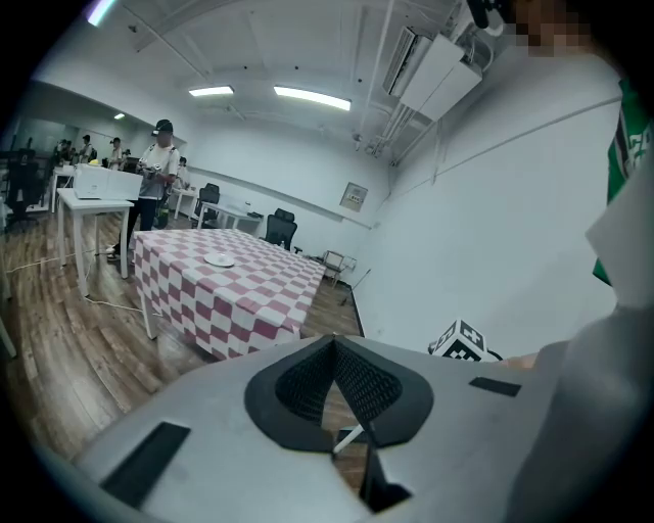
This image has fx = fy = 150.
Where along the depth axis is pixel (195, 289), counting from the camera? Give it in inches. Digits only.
18.4

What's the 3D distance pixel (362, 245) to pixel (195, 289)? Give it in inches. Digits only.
125.5

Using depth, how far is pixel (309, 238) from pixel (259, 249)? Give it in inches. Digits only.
90.5

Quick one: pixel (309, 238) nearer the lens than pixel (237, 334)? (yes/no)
no

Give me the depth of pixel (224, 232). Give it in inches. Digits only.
45.4

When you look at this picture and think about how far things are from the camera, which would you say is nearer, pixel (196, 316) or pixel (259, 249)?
pixel (196, 316)

